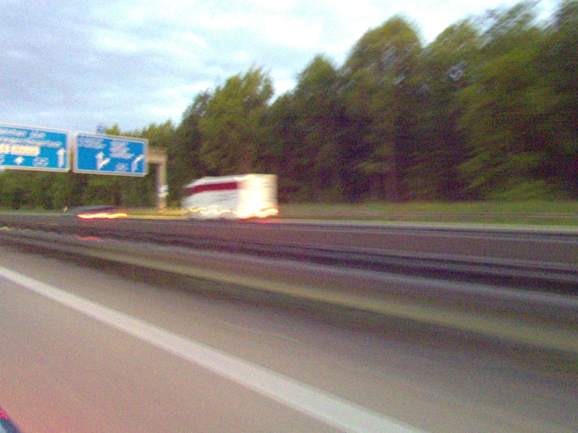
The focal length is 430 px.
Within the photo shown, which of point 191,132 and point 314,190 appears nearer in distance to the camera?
point 314,190

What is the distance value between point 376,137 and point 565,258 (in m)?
46.8

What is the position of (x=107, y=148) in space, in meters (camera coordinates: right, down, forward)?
(-21.15, -7.76, 52.26)

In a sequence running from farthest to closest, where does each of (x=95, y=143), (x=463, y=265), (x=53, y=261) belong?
1. (x=95, y=143)
2. (x=53, y=261)
3. (x=463, y=265)

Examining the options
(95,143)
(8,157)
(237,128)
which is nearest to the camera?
(8,157)

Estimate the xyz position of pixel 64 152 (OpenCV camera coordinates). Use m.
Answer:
(-24.44, -6.84, 49.20)

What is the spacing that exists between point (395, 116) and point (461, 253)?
4308 cm

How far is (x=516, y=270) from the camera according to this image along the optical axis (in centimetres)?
468

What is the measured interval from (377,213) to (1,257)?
96.8ft

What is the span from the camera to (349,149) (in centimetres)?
5574

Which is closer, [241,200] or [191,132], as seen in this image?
[241,200]

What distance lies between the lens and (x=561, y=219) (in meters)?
25.6

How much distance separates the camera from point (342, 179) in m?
57.6

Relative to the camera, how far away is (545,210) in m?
28.3

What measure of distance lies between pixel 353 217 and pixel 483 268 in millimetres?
32978

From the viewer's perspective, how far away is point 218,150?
67.6 metres

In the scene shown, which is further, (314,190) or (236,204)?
(314,190)

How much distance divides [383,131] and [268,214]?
696 inches

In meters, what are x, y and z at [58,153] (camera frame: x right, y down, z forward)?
(-24.87, -6.72, 48.83)

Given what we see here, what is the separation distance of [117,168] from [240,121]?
18325 millimetres

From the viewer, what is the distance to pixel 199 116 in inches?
2722

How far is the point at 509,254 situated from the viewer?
326 cm

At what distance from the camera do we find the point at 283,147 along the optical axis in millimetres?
67543
